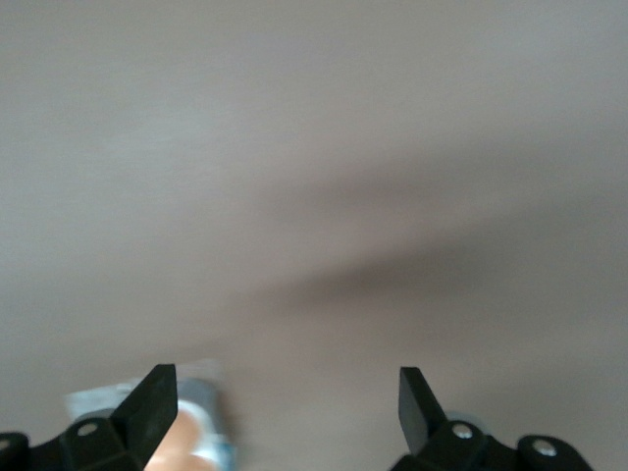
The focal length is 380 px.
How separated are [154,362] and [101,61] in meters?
0.232

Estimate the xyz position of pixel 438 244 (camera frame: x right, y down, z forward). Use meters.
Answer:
(0.094, 0.006, 0.293)

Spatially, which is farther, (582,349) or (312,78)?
(582,349)

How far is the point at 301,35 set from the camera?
261mm

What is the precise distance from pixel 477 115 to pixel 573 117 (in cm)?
7.1

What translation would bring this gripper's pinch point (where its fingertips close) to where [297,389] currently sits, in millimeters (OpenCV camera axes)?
(-5, 68, 153)

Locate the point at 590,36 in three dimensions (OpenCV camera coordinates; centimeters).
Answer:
(19.1, -14.0, 26.3)

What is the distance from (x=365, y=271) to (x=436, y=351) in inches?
3.62

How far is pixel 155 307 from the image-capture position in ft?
0.988

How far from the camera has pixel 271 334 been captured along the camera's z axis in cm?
30.7

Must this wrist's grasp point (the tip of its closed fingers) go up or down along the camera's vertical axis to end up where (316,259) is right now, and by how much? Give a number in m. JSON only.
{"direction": "up", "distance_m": 0.042}

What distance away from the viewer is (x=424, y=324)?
1.005 feet

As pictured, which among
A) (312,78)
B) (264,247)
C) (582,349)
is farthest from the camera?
(582,349)

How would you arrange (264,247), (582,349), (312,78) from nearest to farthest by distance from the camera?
(312,78)
(264,247)
(582,349)

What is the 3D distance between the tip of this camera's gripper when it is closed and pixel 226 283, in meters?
0.148

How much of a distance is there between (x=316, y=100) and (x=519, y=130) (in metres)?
0.150

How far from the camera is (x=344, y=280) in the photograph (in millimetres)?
298

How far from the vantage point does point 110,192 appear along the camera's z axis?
0.281 metres

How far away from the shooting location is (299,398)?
0.319m

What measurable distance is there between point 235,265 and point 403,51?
0.650 ft

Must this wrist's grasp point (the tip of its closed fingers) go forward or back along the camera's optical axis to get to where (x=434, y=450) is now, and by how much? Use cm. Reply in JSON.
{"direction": "back", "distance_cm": 6.7}

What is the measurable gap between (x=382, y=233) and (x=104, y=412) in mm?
275

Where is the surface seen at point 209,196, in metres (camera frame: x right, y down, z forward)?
(-0.080, -0.030, 0.283)

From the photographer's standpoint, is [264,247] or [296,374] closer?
[264,247]

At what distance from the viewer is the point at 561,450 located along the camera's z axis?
94 millimetres

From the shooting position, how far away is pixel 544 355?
0.314 metres

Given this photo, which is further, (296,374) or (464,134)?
(296,374)
